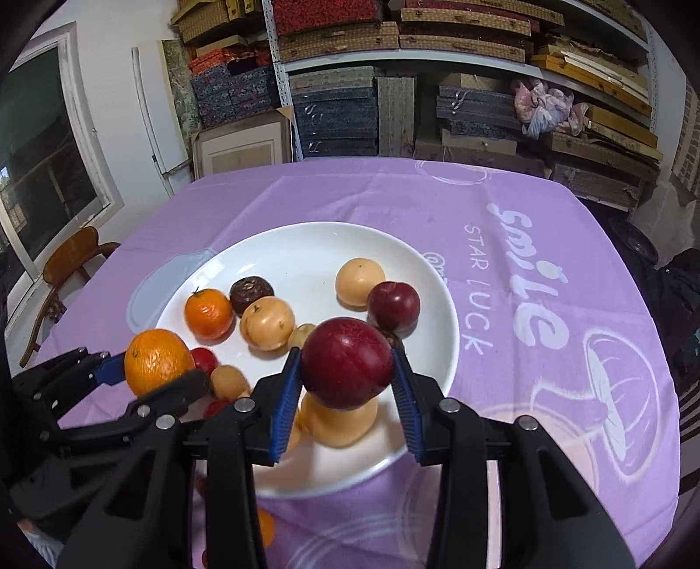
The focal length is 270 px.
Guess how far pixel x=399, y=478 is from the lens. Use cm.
About 13.7 centimeters.
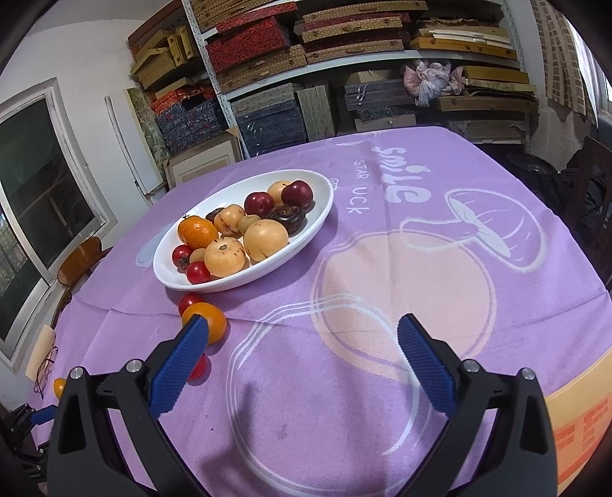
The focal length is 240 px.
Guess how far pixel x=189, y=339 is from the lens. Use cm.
About 9.2 centimeters.
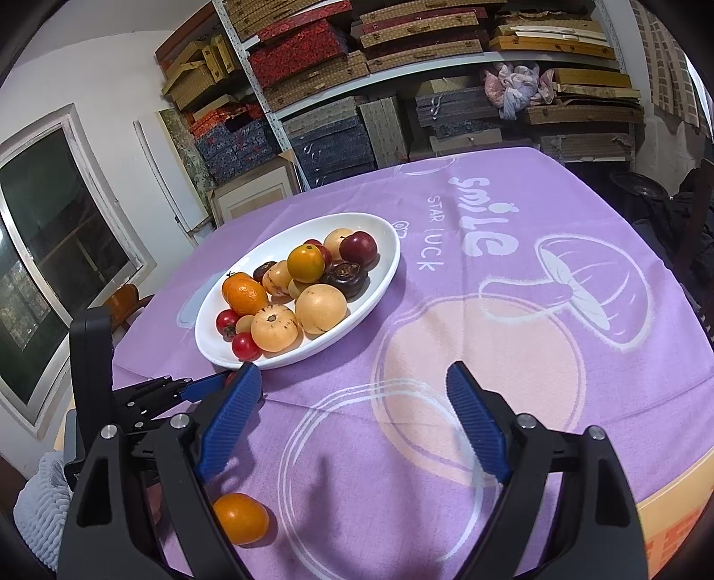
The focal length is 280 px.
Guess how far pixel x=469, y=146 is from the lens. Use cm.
About 103.9 centimeters.
